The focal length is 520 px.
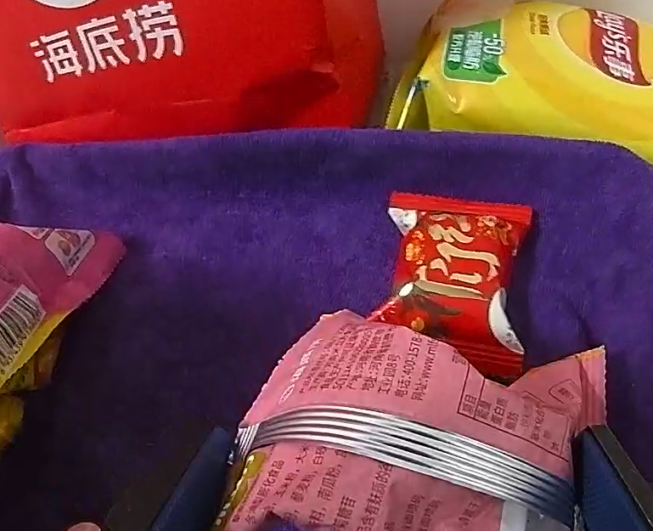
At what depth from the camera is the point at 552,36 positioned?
219 mm

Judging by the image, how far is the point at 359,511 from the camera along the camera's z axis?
0.267 ft

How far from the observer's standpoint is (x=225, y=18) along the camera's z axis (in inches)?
7.70

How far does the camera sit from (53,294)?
0.645ft

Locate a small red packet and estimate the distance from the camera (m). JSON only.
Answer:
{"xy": [458, 284], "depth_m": 0.169}

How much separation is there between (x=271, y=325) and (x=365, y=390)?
0.11 metres

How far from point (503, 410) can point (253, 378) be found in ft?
0.36

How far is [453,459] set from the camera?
0.275ft

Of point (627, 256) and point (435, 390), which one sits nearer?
point (435, 390)

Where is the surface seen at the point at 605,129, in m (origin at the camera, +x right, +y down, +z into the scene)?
(0.118, -0.061, 0.197)

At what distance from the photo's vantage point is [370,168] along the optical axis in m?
0.21

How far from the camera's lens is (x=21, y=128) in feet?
0.89

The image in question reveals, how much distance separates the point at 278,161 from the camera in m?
0.23

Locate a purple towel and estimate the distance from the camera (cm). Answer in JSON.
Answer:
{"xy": [255, 223], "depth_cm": 23.1}

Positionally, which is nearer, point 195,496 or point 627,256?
point 195,496

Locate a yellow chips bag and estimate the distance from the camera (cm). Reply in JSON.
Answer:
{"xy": [588, 88], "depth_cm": 20.3}

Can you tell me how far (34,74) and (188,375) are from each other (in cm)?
18.6

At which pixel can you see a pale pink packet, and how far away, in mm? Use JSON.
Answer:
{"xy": [408, 452], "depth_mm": 84}

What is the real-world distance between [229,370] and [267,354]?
0.02 meters

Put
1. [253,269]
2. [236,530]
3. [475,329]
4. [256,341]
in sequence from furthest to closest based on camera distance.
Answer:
[253,269] > [256,341] > [475,329] > [236,530]

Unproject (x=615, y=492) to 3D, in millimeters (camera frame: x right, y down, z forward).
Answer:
(52, 42, 78)
